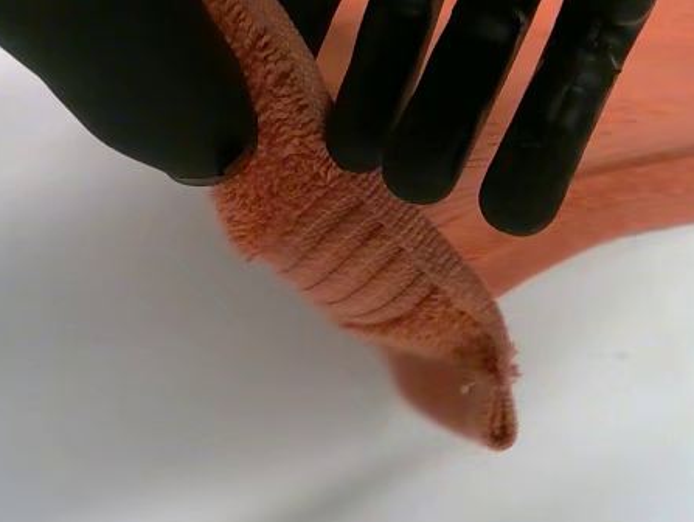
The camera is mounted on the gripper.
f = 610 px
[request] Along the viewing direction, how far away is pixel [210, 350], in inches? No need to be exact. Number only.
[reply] 8
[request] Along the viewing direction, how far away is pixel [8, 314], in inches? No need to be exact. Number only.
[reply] 7
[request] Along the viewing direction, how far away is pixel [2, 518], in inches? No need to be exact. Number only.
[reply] 7
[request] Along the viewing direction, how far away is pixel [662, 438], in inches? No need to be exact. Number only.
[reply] 10
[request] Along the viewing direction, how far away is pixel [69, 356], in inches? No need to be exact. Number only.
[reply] 7
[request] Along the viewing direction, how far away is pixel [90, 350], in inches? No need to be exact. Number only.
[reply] 7
